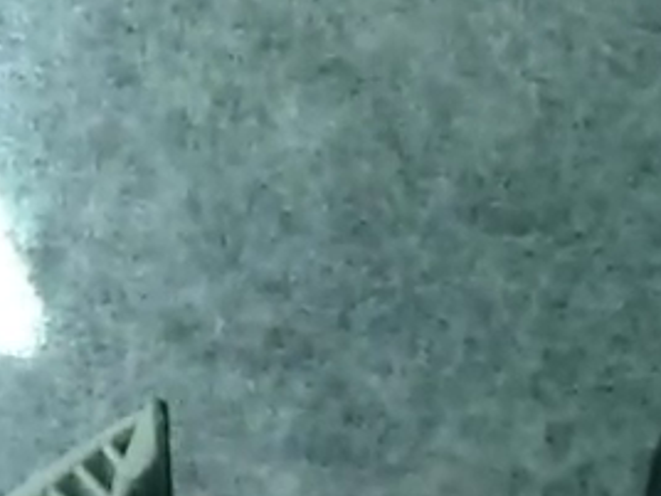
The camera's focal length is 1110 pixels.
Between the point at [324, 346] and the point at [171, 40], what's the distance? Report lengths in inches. approx 1.9 inches
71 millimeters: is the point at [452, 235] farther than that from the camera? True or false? True
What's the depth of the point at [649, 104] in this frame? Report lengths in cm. Maybe 16.2 centimeters.
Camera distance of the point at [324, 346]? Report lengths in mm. It's 163 millimeters away.
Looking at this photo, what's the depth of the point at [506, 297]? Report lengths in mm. I'd estimate 164 millimeters.
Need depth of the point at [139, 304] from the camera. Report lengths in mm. Around 161 millimeters.
